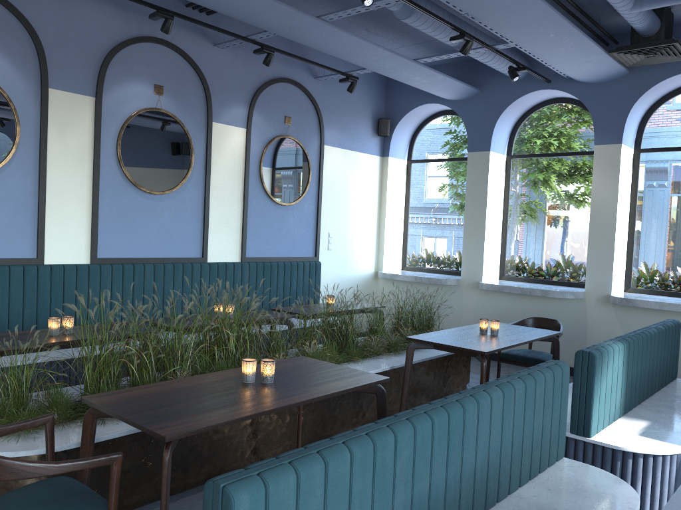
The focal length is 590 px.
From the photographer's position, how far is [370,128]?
27.7 ft

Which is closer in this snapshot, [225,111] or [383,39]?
[225,111]

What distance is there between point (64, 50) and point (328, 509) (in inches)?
195

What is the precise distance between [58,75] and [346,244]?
4.24 m

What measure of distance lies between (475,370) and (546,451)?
4.15 meters

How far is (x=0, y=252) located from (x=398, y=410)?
3.59 m

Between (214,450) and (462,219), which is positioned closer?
(214,450)

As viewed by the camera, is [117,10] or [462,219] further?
[462,219]

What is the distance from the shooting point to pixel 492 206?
7730 millimetres

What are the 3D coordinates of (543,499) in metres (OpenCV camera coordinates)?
(0.88, 1.06, 2.56)

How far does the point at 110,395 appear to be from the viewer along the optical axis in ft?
9.01

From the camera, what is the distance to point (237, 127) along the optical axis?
6650 mm

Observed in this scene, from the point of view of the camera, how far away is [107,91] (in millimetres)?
5487

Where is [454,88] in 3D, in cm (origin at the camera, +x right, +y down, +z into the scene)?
(142, -208, 737)

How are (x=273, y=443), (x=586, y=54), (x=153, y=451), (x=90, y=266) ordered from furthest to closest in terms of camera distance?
(x=586, y=54) → (x=90, y=266) → (x=273, y=443) → (x=153, y=451)

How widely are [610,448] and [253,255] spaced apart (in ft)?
15.0

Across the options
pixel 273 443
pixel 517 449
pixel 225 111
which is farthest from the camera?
pixel 225 111

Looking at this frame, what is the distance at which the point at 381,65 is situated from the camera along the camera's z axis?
6.41 metres

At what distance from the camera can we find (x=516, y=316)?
735 cm

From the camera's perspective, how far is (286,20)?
17.1ft

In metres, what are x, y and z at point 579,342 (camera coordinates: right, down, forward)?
(2.77, 1.01, 6.84)

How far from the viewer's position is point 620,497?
8.60 ft

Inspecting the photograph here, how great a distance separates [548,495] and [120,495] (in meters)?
2.16
